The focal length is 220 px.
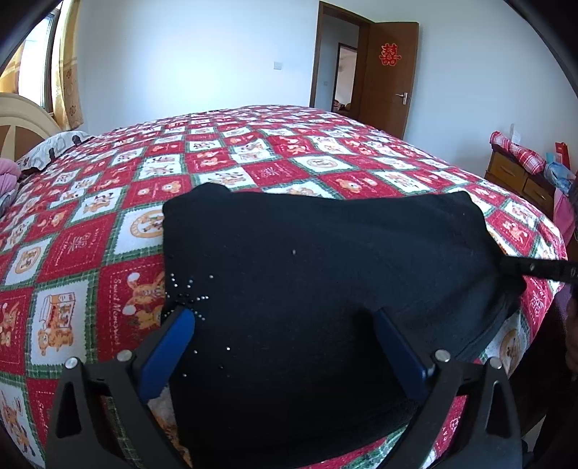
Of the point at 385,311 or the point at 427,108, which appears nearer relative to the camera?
the point at 385,311

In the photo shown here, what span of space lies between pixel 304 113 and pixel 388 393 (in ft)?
3.73

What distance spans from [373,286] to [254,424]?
3.94 inches

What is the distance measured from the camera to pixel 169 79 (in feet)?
4.75

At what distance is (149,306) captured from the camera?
127 mm

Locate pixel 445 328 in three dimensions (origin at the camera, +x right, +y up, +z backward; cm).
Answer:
(10.3, -5.2, -10.4)

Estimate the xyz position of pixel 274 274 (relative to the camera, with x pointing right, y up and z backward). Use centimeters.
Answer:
(-0.5, -1.6, -12.5)

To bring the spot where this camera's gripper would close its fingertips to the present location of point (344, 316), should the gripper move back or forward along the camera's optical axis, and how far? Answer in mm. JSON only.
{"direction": "back", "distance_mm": 20}

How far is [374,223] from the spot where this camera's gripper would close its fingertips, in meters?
0.09

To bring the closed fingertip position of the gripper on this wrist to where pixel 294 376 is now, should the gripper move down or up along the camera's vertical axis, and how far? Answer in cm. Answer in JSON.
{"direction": "down", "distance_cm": 2.7}

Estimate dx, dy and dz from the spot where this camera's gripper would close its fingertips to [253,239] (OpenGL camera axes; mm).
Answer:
(-17, 39, -4)

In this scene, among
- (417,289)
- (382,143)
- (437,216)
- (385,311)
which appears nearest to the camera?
(385,311)

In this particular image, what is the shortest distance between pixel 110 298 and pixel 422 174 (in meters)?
0.51

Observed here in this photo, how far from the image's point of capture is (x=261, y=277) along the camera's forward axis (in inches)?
4.85

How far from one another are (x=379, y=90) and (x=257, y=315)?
9.982ft

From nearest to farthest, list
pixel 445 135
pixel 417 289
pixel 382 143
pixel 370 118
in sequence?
pixel 417 289
pixel 382 143
pixel 445 135
pixel 370 118

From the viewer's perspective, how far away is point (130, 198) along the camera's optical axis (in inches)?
9.12

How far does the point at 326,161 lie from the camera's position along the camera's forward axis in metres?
0.36

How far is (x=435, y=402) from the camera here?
0.127 feet

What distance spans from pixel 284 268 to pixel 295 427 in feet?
0.28

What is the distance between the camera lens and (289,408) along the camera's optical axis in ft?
0.27

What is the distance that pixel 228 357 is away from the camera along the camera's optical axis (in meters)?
0.10

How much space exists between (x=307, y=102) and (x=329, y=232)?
8.786ft

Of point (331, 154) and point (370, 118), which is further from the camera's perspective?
point (370, 118)

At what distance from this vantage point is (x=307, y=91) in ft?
6.93

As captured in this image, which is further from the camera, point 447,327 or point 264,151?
point 264,151

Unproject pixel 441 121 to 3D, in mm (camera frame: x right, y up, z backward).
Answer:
(1655, 1303, -1570)
